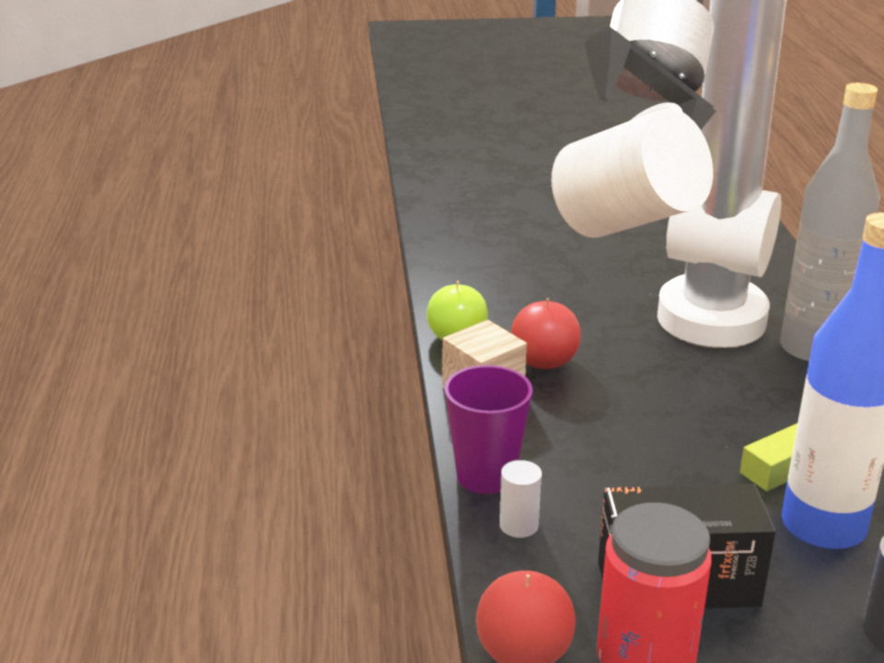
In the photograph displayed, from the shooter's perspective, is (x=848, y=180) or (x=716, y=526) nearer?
(x=716, y=526)

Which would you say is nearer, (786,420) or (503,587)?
(503,587)

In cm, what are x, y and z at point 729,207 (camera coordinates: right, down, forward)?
(30.7, -13.2, 132.4)

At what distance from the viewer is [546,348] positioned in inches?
51.59

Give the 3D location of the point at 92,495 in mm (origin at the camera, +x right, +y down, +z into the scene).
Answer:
(-624, 294, 2214)

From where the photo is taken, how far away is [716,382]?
1329 millimetres

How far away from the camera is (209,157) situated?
11.725 ft

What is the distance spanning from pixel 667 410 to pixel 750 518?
29.0 centimetres

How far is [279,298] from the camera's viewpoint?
9.339 feet

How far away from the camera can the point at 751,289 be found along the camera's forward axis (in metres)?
1.437

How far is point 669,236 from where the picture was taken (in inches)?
53.59

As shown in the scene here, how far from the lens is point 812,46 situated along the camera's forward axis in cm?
450.5

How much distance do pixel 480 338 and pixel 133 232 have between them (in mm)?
2046

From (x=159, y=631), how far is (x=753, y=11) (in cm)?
129.3

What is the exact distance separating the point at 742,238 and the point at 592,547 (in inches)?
16.38

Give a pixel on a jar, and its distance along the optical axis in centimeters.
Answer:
(654, 586), 89.4 centimeters

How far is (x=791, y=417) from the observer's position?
1273 mm

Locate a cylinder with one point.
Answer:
[520,498]

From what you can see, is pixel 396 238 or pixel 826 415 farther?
pixel 396 238
